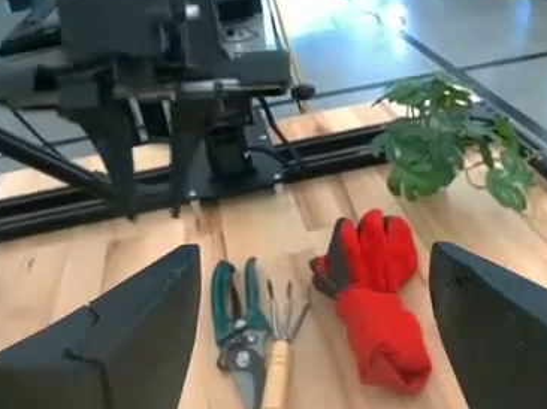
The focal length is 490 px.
Query: in gripper frame, up/down to the pale wooden handle (mm)?
Result: Down 227mm
Query: From the jaws, how far left or right is the pale wooden handle (mm)?
Result: Left 5mm
Query: Estimate depth: the pale wooden handle. (Unit: mm)
Result: Approx. 392mm
